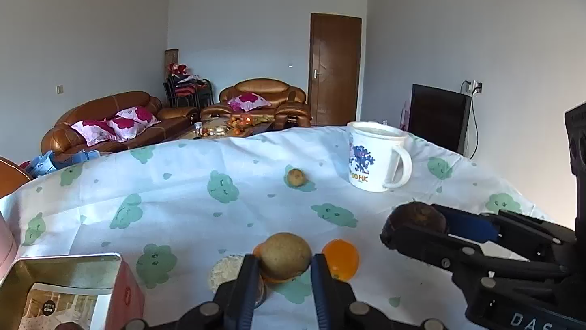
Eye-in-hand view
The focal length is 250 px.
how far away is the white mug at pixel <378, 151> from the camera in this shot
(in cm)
34.2
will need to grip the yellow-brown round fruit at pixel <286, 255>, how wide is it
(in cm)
2.5
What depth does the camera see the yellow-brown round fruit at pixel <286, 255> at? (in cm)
11.8
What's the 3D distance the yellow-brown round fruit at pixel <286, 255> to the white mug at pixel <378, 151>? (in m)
0.279
